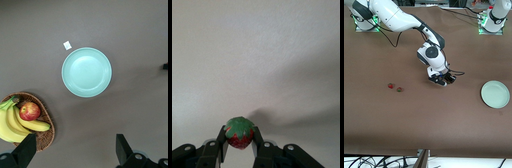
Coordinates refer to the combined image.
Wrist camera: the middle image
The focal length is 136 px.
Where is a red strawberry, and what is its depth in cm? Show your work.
Pixel: (239, 134)
Opposite edges: (232, 146), (245, 118)
Apparent size = sqrt((245 - 232)**2 + (146 - 118)**2) = 31 px
Real size ~ 3.1 cm
Distance from the camera = focal length * real size / apparent size = 136 * 3.1 / 31 = 13.6 cm
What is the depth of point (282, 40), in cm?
14.8
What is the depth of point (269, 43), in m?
0.154
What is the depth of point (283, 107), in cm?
16.1
